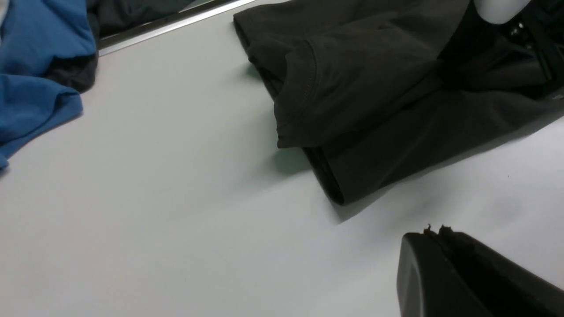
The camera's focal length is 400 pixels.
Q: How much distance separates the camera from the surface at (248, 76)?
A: ~40.8 centimeters
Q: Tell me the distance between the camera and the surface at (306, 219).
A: ~32.6 centimeters
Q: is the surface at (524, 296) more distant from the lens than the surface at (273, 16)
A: no
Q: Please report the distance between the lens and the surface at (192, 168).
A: ~35.1 centimeters
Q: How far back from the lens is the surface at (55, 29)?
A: ~37.5 centimeters
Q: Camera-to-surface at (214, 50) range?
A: ~42.7 centimeters
